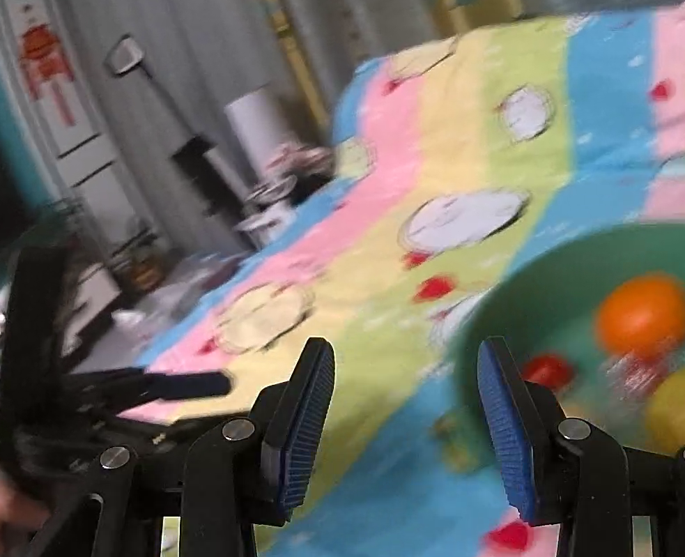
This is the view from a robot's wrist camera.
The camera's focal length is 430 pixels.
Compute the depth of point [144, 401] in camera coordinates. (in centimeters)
25.2 cm
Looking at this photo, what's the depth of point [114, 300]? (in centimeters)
212.0 cm
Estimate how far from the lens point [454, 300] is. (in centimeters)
39.6 cm
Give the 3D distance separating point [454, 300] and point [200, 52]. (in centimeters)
153.6 cm
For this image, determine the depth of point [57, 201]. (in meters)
2.074 m
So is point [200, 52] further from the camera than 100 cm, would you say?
yes
